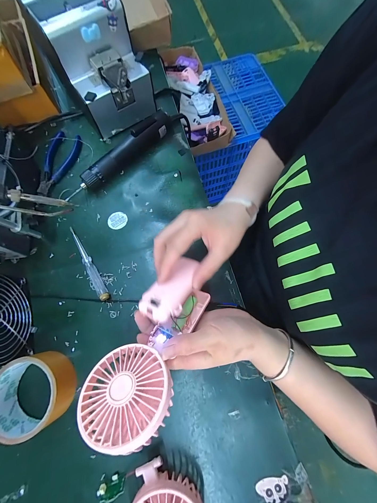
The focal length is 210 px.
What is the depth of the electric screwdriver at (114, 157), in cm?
38.0
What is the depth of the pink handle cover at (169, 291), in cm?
25.9
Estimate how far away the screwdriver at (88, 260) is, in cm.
33.8
